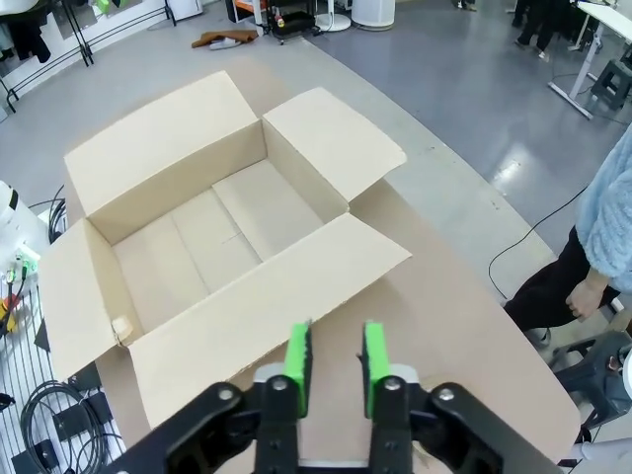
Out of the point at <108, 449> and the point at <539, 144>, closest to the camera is the point at <108, 449>.
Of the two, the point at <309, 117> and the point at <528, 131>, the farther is the point at <528, 131>.
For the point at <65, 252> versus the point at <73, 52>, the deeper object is the point at <73, 52>.
